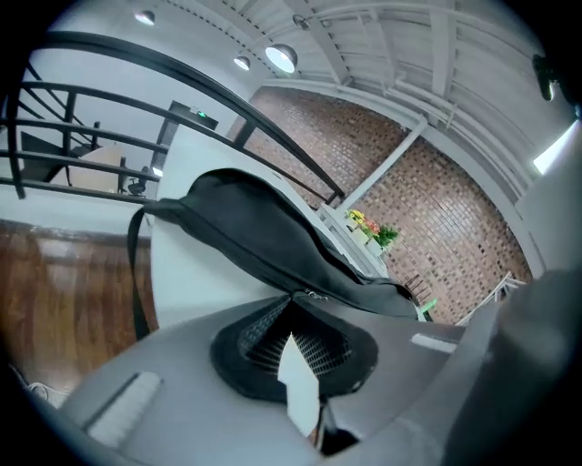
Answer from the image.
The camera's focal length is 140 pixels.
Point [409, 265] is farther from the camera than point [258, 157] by 0.51 m.
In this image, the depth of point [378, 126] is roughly 1.61 m.
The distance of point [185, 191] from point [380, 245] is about 1.25 m.
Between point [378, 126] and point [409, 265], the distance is 2.07 m.
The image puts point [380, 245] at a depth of 1.02 m.
